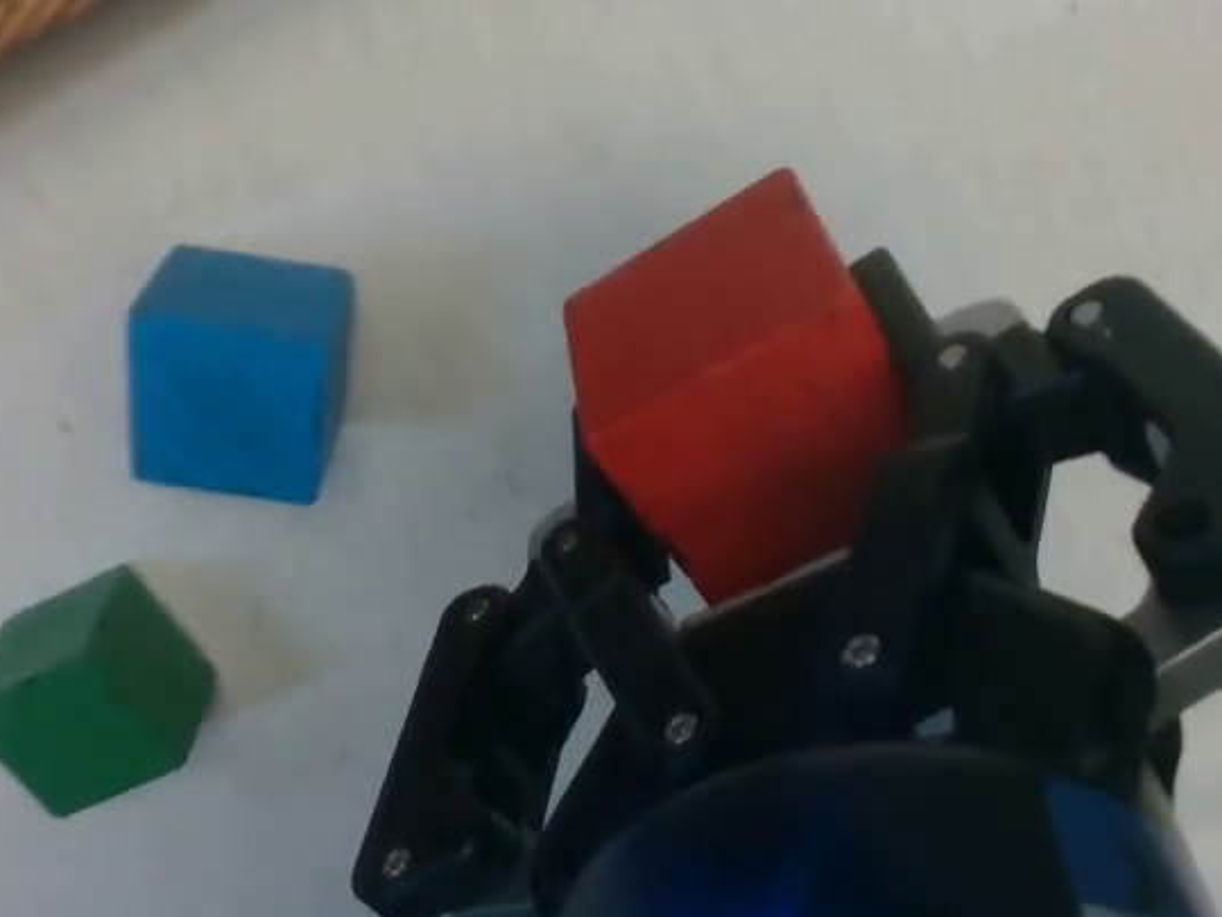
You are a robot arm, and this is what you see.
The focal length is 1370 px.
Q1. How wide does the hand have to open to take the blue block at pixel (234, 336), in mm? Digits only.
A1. 57

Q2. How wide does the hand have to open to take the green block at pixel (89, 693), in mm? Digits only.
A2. 66

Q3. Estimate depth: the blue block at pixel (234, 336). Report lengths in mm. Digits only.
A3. 342

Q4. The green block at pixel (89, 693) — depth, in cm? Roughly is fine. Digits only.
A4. 40

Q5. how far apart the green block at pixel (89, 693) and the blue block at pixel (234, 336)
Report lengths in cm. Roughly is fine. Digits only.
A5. 13

